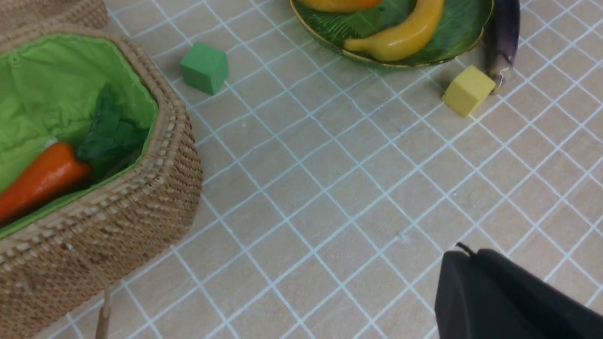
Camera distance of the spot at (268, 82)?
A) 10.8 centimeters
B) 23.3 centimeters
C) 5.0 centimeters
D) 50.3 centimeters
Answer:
D) 50.3 centimeters
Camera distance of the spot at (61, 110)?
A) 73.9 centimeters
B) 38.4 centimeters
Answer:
B) 38.4 centimeters
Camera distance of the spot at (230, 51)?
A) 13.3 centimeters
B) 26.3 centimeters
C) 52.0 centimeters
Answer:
C) 52.0 centimeters
